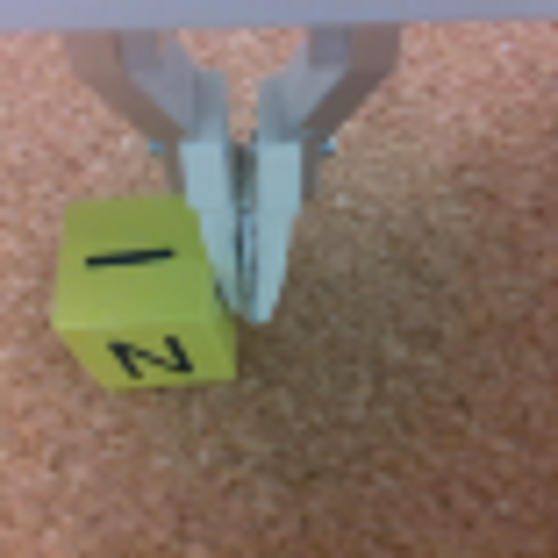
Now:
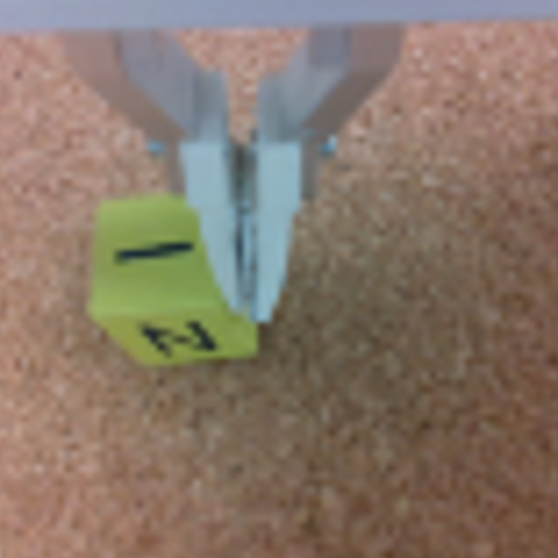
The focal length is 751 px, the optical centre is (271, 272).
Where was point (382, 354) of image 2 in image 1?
[271, 388]
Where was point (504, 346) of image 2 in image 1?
[405, 385]
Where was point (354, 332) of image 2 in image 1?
[242, 363]
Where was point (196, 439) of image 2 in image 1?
[53, 479]
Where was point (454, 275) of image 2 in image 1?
[358, 303]
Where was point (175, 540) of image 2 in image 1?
out of view
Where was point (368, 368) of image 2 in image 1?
[253, 404]
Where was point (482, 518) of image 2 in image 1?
out of view
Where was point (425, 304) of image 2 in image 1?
[323, 334]
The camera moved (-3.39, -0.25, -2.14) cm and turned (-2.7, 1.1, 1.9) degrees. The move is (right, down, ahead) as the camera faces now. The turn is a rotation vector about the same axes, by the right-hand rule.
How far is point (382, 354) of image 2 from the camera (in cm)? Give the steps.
Same point in image 1: (271, 388)
Lens distortion: small
Corrected for the turn = (271, 388) rotated by (2.7, -1.1, -1.9) degrees = (260, 352)
Shift in x = 260 - 382 = -122 px
Pixels from centre = 260 - 271 = -11 px
Depth = (focal length · move right - pixels from centre · move ahead) / shift = (751 · (-3.39) - (-11) · (-2.14)) / (-122) = (-2545.89 - 23.54) / (-122) = -2569.43 / (-122) = 21.1 cm
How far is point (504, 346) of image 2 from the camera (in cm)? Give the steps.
Same point in image 1: (405, 385)
Lens distortion: small
Corrected for the turn = (405, 385) rotated by (2.7, -1.1, -1.9) degrees = (392, 345)
Shift in x = 392 - 504 = -112 px
Pixels from centre = 392 - 271 = 121 px
Depth = (focal length · move right - pixels from centre · move ahead) / shift = (751 · (-3.39) - 121 · (-2.14)) / (-112) = (-2545.89 - (-258.94)) / (-112) = -2286.95 / (-112) = 20.4 cm
